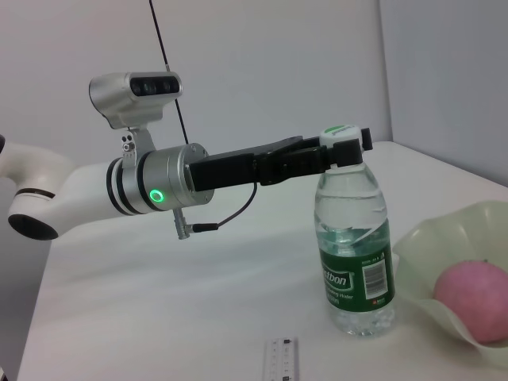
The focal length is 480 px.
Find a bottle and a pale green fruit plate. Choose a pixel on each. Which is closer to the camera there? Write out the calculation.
Bottle: at (356, 254), depth: about 38.1 cm
Pale green fruit plate: at (429, 250), depth: about 44.7 cm
Comparison: 38.1 < 44.7
Closer to the camera: bottle
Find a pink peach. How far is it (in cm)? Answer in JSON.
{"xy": [475, 294], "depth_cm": 35.9}
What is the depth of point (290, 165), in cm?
37.8
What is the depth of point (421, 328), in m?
0.411
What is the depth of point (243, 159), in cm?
38.9
